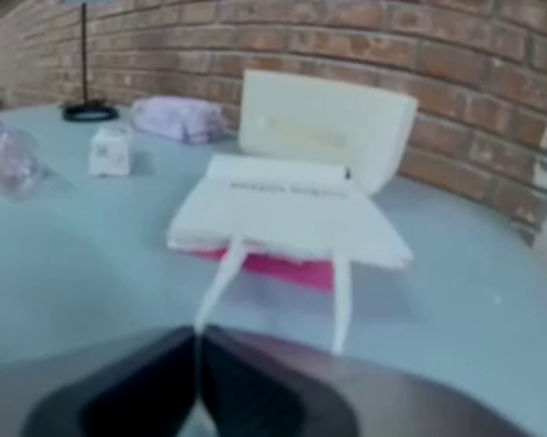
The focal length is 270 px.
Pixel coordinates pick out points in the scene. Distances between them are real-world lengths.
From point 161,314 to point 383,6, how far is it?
53.8 cm

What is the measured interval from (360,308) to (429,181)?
381 millimetres

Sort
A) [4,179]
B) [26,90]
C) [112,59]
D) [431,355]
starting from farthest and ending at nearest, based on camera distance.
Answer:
1. [26,90]
2. [112,59]
3. [4,179]
4. [431,355]

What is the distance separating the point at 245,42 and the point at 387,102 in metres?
0.39

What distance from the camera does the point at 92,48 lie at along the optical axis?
70.5 centimetres

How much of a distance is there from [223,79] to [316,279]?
20.68 inches

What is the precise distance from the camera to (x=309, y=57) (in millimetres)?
473

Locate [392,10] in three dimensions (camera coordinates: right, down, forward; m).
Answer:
(0.218, -0.334, 0.384)

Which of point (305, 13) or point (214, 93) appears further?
point (214, 93)

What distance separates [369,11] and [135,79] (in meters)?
0.64

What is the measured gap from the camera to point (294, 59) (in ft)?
1.59

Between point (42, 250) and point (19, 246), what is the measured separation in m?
0.02

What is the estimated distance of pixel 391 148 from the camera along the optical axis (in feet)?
0.91

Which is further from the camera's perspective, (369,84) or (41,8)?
(41,8)

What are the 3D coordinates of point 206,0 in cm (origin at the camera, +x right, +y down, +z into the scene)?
(-12.6, -49.4, 49.7)

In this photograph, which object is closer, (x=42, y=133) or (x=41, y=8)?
(x=42, y=133)

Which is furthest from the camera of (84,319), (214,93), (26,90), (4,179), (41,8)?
(26,90)

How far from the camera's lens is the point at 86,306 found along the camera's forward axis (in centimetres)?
12.8

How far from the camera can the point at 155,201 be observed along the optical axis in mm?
247

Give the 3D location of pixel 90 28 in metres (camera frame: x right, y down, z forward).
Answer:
(-0.607, -0.672, 0.674)

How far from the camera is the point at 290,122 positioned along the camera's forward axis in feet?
1.05

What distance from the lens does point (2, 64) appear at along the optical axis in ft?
3.76

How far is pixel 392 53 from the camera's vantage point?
16.37 inches
